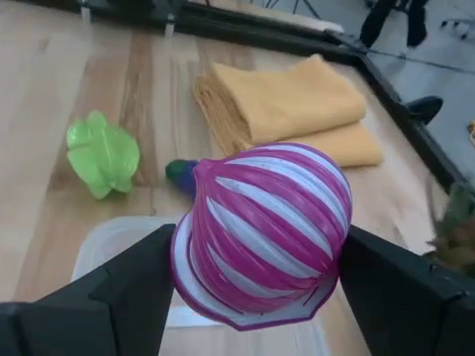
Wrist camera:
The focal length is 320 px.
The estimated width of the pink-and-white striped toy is 4.5 centimetres.
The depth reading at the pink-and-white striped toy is 7.9 centimetres.
